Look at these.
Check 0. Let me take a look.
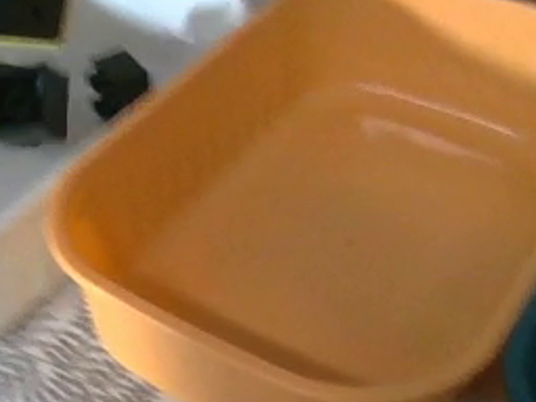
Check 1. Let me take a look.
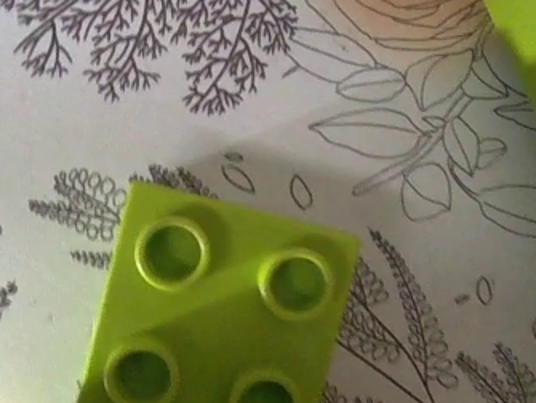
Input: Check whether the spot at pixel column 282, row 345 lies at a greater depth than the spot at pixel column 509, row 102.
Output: No
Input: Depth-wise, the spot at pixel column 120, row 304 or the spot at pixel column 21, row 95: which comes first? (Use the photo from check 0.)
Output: spot at pixel column 120, row 304
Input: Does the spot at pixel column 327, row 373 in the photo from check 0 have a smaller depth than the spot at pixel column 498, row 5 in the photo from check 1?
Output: No
